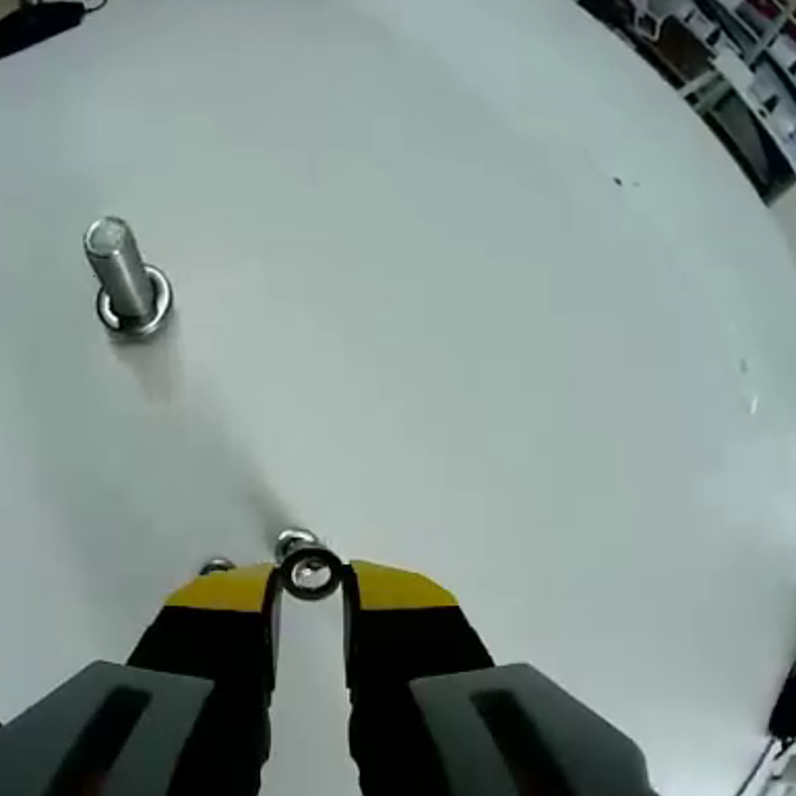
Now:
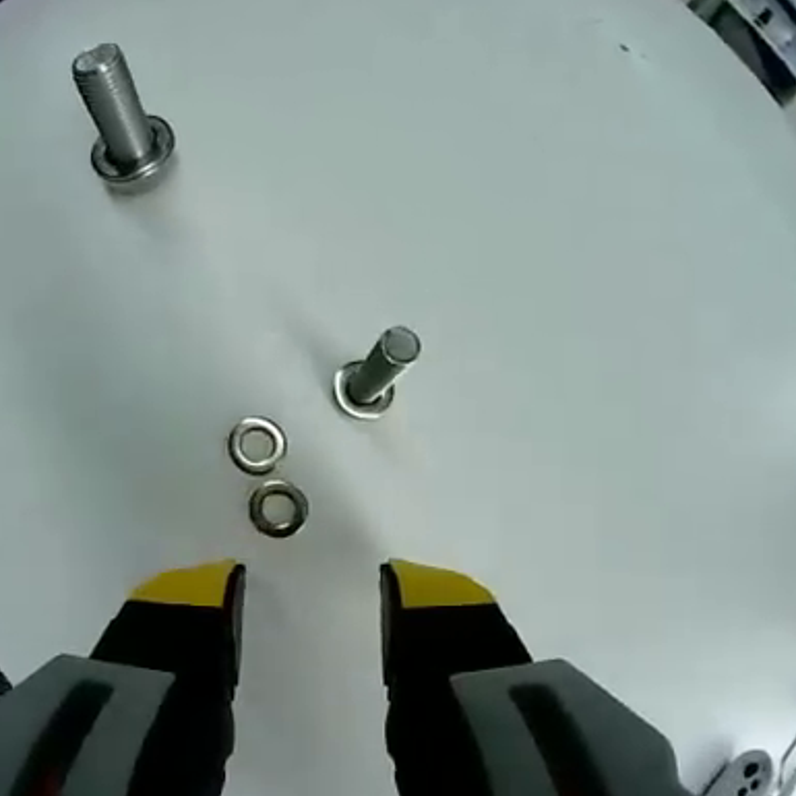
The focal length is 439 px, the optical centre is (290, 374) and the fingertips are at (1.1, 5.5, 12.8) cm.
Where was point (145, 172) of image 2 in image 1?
[147, 330]
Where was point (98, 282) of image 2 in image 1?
[98, 425]
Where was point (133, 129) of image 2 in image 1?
[137, 293]
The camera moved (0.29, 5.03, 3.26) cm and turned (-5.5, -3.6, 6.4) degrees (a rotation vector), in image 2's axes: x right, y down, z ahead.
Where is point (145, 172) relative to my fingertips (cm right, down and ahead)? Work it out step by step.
Match in image 1: (147, 330)
Lens distortion: too large to triangulate
Depth: about 15.6 cm
Right of the camera: about -5.8 cm
Down from the camera: about -8.1 cm
Offset = (right, down, depth) - fingertips = (-5.8, -8.1, 15.6) - (1.1, 5.5, 12.8) = (-6.9, -13.6, 2.8) cm
Would the fingertips close on that exact spot? no
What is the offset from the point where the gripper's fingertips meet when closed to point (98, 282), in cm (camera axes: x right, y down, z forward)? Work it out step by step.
Match in image 1: (98, 425)
Lens distortion: too large to triangulate
Depth: about 16.0 cm
Right of the camera: about -7.6 cm
Down from the camera: about -3.7 cm
Offset = (right, down, depth) - fingertips = (-7.6, -3.7, 16.0) - (1.1, 5.5, 12.8) = (-8.7, -9.2, 3.2) cm
Would the fingertips close on that exact spot? no
